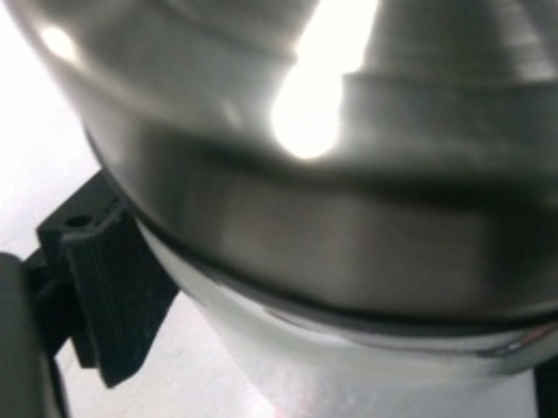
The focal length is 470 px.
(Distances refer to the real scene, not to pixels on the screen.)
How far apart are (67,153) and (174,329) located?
12.4 cm

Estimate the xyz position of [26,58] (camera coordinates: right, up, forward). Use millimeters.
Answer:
(-159, 96, 319)

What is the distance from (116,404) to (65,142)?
0.494 ft

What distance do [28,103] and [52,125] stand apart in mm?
25

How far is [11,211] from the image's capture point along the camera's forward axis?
249 millimetres

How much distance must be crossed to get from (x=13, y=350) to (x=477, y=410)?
0.189m

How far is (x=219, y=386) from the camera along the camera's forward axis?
198 mm

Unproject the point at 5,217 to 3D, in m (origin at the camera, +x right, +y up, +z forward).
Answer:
(-0.133, -0.004, 0.247)

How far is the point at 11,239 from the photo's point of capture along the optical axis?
0.240m

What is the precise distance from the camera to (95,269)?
0.076 meters

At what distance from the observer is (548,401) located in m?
0.186

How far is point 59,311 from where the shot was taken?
78 mm

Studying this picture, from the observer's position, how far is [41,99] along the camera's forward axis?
0.297 meters

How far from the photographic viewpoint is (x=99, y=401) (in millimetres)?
196

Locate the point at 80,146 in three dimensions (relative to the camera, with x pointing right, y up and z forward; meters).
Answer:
(-0.108, 0.035, 0.274)

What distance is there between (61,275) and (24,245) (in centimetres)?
18.1

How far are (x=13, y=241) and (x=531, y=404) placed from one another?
0.251 meters

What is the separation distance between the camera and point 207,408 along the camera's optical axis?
0.194m
